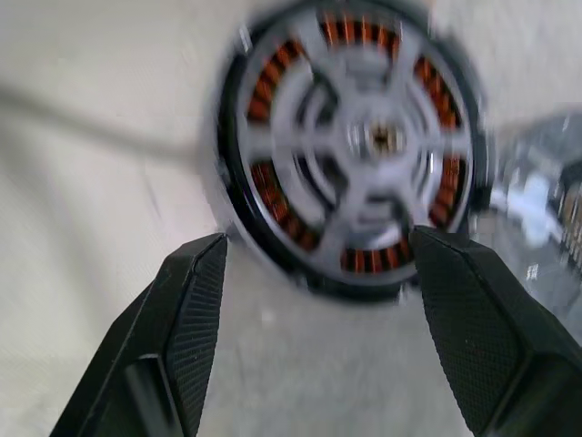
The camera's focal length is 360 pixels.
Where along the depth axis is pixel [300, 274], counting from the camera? About 118 millimeters.
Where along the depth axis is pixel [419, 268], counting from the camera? About 100 millimeters.
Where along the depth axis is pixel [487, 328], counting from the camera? About 66 millimeters.
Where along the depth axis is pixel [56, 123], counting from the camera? About 116 millimeters.
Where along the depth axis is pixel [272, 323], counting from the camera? About 134 millimeters.
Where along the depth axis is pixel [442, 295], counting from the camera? About 85 millimeters.
